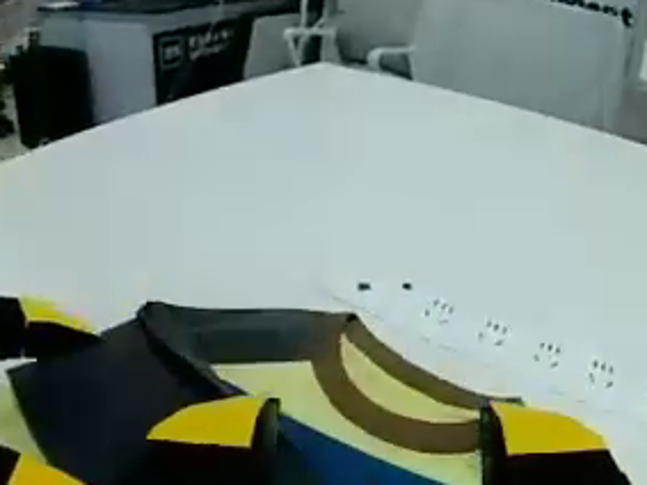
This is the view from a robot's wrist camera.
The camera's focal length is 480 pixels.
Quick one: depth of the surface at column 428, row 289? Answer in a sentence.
The estimated depth of the surface at column 428, row 289 from the camera is 36.0 centimetres.

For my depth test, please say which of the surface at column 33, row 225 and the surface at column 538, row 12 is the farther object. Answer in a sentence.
Looking at the surface at column 33, row 225 and the surface at column 538, row 12, the one further back is the surface at column 538, row 12.

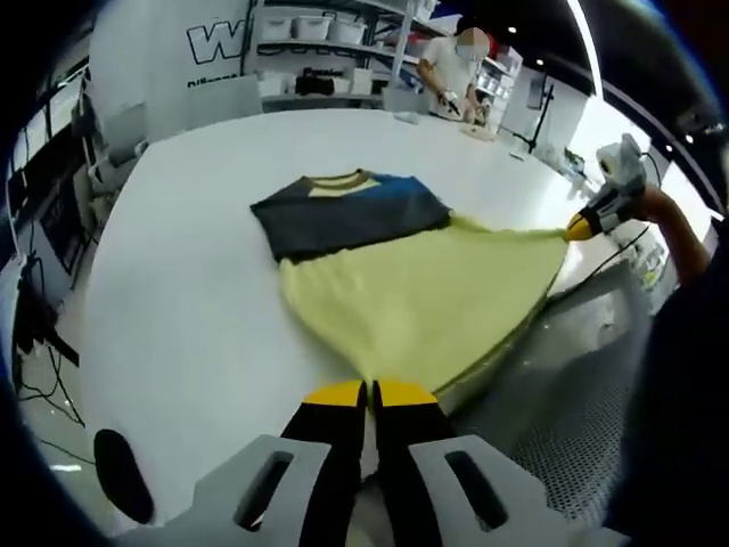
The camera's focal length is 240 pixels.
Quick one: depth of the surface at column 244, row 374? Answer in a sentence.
The estimated depth of the surface at column 244, row 374 from the camera is 19.0 centimetres.

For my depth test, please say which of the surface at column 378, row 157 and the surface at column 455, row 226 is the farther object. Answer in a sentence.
Looking at the surface at column 378, row 157 and the surface at column 455, row 226, the one further back is the surface at column 378, row 157.

